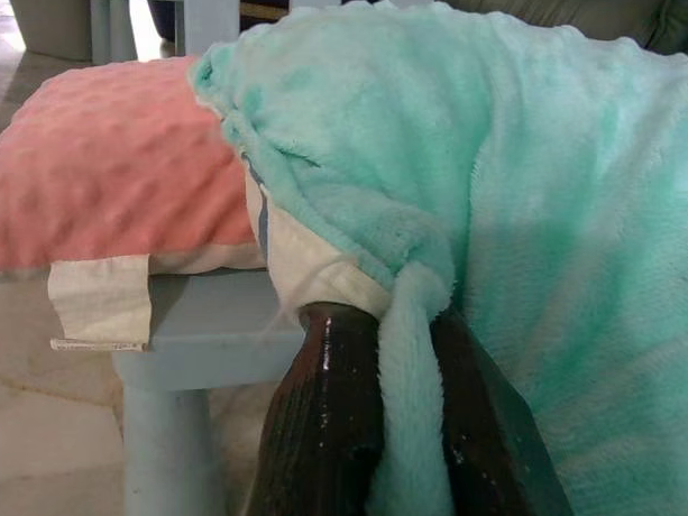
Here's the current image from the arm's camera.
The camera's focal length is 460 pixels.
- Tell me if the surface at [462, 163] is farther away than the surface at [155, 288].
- No.
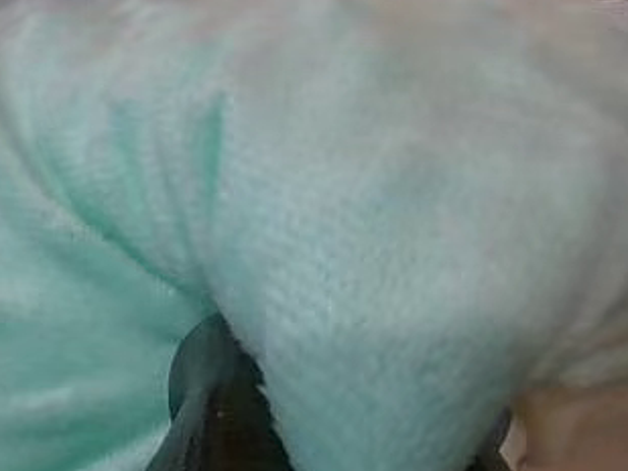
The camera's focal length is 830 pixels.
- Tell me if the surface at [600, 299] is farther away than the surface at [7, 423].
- No.
